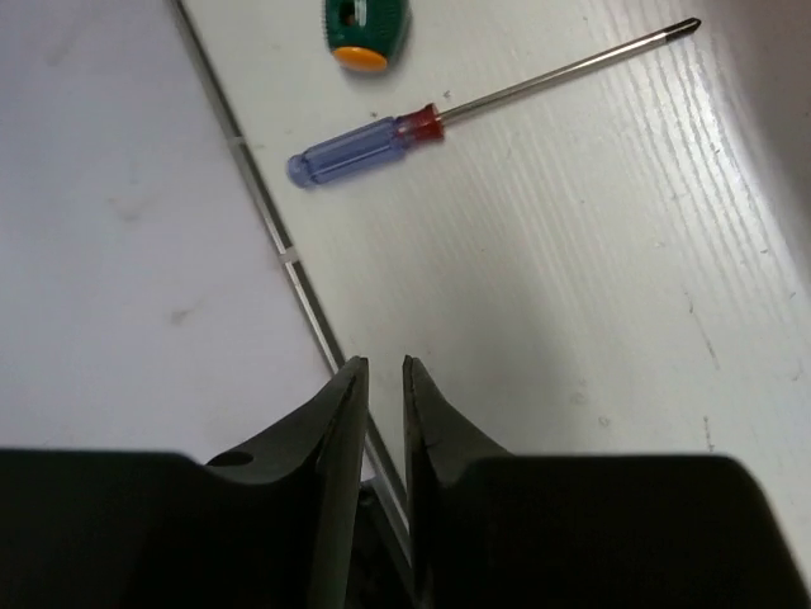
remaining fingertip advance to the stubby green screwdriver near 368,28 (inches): 5
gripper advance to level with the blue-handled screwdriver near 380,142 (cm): 11
